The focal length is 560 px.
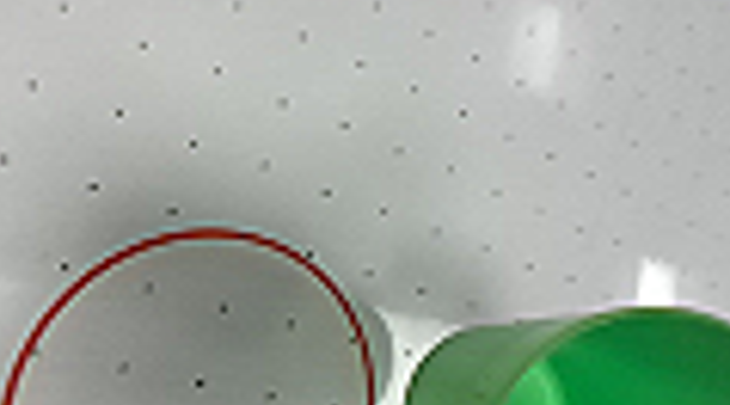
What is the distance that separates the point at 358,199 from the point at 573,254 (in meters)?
0.12

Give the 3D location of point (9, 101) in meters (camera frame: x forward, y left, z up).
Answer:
(0.165, 0.109, 0.031)

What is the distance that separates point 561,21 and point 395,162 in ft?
0.41

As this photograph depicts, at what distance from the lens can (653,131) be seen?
31.3 centimetres

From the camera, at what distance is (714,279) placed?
1.075 ft

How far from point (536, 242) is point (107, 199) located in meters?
0.18

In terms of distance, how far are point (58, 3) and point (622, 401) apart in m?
0.24

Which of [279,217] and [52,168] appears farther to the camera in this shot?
[279,217]

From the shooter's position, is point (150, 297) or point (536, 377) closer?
point (150, 297)

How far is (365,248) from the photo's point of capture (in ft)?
0.71

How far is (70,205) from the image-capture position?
0.560 ft

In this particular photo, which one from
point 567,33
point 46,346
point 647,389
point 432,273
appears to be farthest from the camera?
point 567,33

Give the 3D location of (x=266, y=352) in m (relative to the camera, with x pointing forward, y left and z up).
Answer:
(0.196, 0.035, -0.054)

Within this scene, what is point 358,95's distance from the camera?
22.3cm

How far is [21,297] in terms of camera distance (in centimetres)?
16.3

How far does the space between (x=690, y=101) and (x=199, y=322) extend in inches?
11.77

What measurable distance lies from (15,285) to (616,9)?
30.6 cm

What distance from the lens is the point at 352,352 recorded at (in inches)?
8.33

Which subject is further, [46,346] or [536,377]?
[536,377]

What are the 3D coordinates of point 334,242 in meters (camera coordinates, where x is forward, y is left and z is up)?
(0.212, 0.012, -0.015)

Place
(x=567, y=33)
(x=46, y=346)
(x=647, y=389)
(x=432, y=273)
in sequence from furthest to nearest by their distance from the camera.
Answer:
(x=567, y=33), (x=432, y=273), (x=647, y=389), (x=46, y=346)

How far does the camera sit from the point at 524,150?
26.4 centimetres

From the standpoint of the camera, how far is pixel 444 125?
9.55 inches
